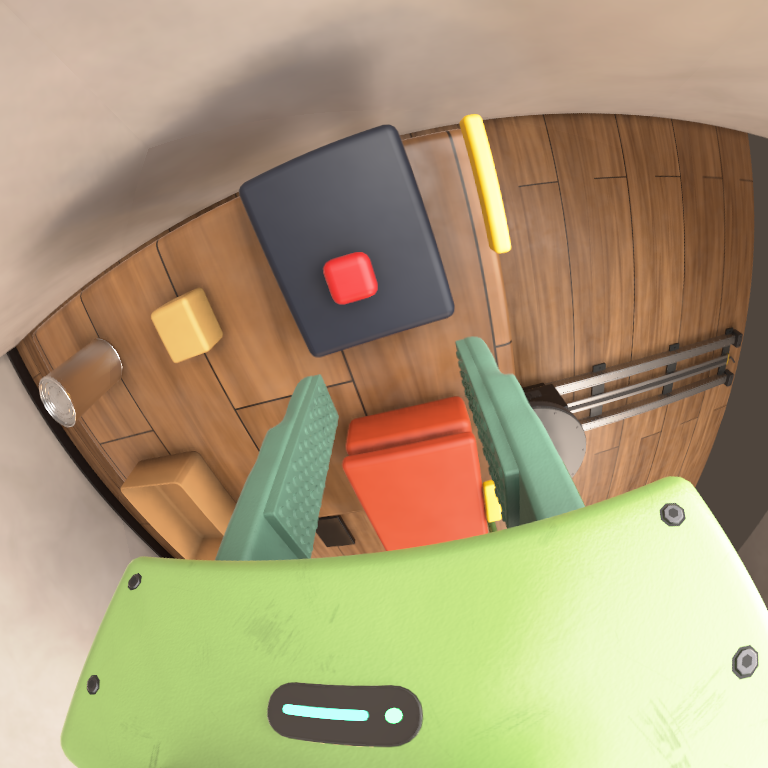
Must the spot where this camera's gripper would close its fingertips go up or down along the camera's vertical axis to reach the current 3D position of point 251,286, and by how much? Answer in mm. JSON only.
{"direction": "up", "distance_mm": 82}

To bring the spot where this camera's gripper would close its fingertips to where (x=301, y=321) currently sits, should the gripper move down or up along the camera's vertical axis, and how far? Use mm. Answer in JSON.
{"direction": "up", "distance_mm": 41}

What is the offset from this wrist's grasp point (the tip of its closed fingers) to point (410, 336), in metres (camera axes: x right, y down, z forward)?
(0.020, -0.037, 0.168)

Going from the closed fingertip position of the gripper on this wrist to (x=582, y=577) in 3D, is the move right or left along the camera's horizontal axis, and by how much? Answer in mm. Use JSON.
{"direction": "right", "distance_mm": 21}

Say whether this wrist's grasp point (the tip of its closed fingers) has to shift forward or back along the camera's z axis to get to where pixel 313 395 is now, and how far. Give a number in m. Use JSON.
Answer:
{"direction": "back", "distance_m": 0.022}

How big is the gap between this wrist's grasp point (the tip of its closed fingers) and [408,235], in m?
0.122

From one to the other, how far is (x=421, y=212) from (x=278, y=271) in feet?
0.357

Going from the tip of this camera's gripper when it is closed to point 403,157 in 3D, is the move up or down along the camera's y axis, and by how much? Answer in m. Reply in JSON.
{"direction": "up", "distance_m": 0.142}

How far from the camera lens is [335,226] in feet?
0.717

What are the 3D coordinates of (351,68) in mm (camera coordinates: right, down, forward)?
(-38, -369, 288)

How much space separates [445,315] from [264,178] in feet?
0.538

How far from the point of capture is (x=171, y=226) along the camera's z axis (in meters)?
0.940

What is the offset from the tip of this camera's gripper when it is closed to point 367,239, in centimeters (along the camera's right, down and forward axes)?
(-1.5, -9.2, 7.7)

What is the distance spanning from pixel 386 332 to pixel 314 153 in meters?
0.140

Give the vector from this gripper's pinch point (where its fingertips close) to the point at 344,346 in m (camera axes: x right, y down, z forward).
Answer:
(-0.034, -0.023, 0.120)

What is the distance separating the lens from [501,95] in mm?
519

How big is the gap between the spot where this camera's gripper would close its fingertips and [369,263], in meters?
0.100

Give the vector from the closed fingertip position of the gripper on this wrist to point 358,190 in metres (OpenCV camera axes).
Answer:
(-0.021, -0.122, 0.060)

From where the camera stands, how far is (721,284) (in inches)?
37.89

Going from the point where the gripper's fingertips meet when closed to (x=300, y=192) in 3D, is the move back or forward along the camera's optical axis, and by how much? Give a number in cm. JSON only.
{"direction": "forward", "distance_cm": 6.0}
